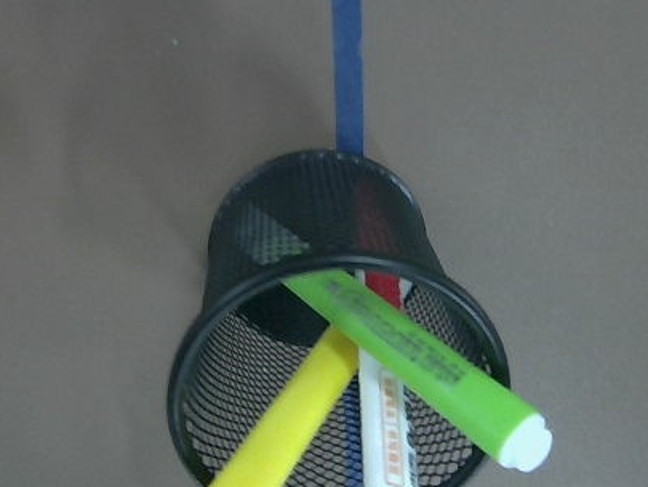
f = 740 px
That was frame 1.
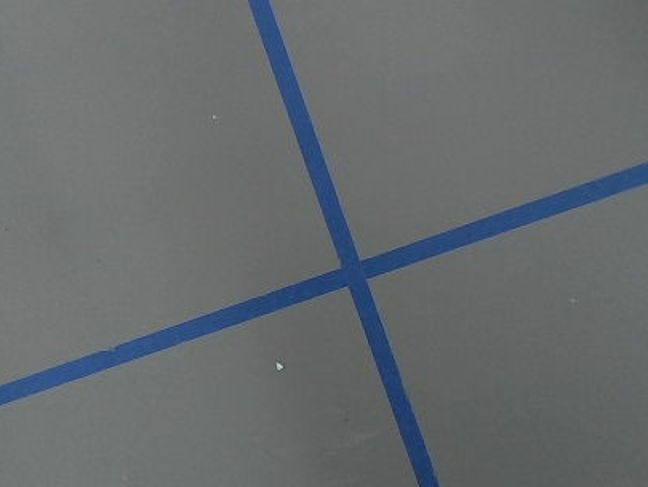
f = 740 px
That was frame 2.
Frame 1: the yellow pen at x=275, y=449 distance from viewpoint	19.2 cm
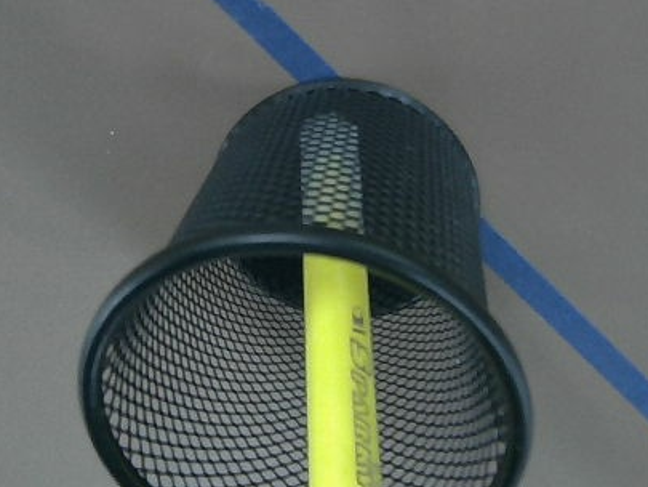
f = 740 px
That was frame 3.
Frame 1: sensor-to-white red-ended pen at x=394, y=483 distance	19.5 cm
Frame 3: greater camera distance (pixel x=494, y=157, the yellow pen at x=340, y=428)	pixel x=494, y=157
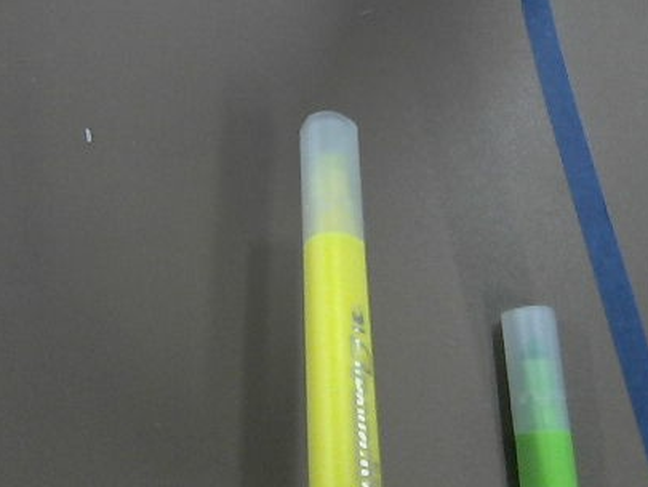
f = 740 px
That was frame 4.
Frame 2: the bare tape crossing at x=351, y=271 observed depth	38.7 cm
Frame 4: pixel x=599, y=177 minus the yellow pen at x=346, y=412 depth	8.2 cm
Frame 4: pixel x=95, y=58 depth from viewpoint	26.1 cm
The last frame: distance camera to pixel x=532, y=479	20.9 cm
